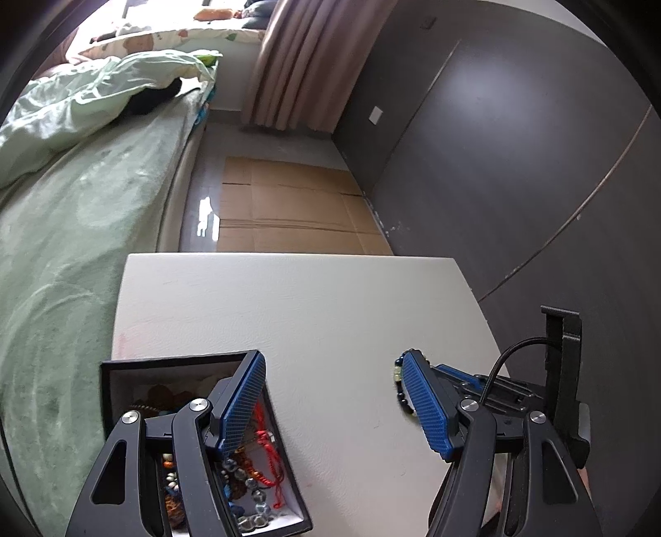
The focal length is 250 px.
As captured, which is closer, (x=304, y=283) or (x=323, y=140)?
(x=304, y=283)

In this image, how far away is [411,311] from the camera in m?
0.276

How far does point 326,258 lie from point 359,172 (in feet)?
3.649

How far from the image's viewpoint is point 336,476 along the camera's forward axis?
6.13 inches

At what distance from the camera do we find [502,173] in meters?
0.545

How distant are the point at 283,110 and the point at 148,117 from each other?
1029mm

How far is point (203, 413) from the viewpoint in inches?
2.67

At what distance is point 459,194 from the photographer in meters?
0.698

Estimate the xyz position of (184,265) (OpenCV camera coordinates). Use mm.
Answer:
(-138, -20, 208)

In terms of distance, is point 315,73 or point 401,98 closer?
point 401,98

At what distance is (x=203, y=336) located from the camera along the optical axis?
7.17 inches

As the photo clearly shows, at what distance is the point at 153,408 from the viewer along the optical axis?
0.382ft

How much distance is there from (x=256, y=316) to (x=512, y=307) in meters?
0.647

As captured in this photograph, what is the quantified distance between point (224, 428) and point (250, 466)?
9.6cm

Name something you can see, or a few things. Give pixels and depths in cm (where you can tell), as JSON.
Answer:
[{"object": "black box", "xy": [124, 372], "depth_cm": 10.5}, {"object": "bracelet", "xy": [399, 380]}, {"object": "dark wall", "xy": [517, 165], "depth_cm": 49.6}]

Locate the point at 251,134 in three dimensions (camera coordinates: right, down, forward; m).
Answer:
(-0.465, -0.874, 1.218)

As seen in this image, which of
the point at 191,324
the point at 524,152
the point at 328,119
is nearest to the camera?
the point at 191,324

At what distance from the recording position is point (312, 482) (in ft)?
0.484
